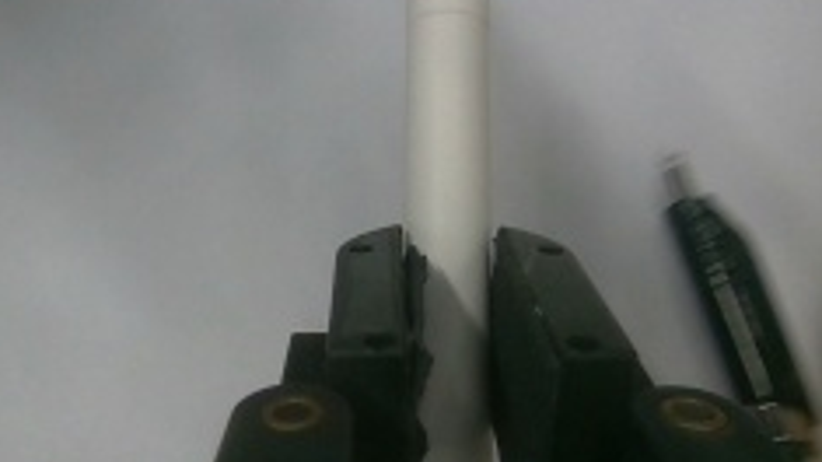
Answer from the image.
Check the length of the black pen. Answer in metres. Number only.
0.065

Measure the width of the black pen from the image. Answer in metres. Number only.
0.012

